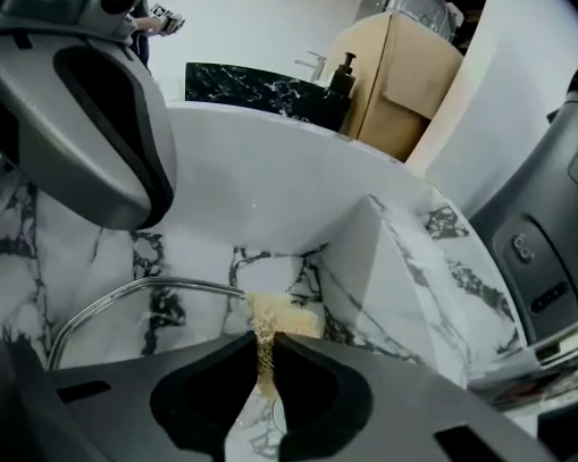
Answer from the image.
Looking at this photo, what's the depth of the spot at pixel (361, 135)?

~0.507 m

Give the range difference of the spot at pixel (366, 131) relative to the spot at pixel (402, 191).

~0.315 m

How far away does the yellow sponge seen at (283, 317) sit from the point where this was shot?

~0.109 m

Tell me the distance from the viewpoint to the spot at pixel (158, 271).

~0.167 m

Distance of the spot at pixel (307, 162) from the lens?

~0.154 m

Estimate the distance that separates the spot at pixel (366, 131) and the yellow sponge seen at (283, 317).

~0.593 m

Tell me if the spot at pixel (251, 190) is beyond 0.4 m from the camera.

nope

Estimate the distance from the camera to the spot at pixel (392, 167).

~0.159 m

